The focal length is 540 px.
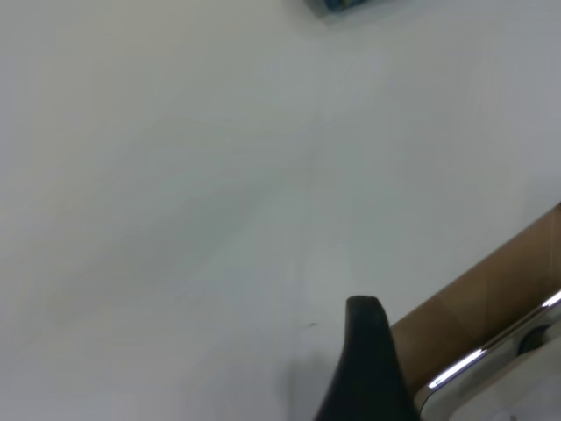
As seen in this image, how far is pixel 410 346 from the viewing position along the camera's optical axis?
402 mm

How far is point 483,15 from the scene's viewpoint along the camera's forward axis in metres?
0.462

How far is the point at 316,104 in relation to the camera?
1.484ft

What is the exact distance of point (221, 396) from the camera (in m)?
0.405

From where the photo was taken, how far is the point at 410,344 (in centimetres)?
40.3

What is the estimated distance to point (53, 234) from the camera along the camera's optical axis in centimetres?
44.2

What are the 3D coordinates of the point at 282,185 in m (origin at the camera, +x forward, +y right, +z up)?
(0.439, -0.003, 0.026)

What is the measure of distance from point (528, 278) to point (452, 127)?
5.20 inches

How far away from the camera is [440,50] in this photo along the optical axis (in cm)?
45.7

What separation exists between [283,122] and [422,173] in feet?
0.398

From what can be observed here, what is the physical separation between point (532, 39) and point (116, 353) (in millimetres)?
424

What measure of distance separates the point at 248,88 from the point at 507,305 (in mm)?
270

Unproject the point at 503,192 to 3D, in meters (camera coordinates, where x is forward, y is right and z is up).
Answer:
(0.426, 0.171, 0.019)

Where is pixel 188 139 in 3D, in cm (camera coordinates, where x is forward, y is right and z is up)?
(45.3, -8.3, 6.5)

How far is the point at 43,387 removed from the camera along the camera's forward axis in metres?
0.415

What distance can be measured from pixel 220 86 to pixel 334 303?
0.207 m

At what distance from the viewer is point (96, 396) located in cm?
41.1

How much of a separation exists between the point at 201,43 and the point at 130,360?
0.272m
